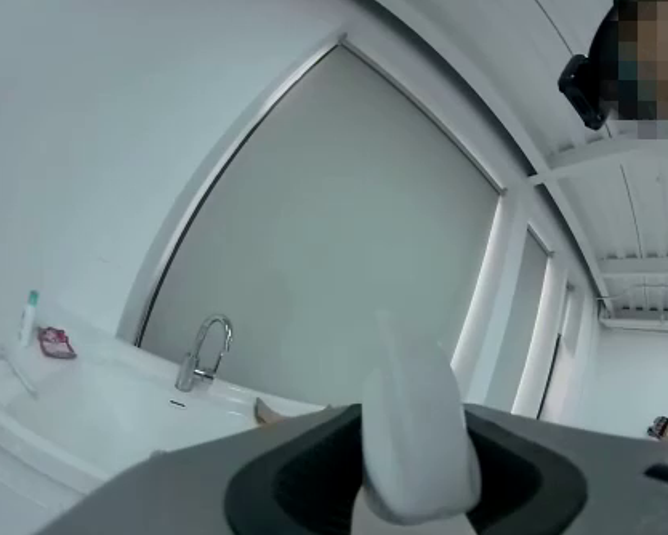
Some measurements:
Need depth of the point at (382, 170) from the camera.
Around 1.24 metres.

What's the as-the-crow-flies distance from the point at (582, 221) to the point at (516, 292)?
Roughly 1.21 metres in a straight line.

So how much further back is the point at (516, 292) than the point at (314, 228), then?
The point at (516, 292) is 0.53 metres farther back.

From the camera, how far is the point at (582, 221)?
About 1.63 metres.

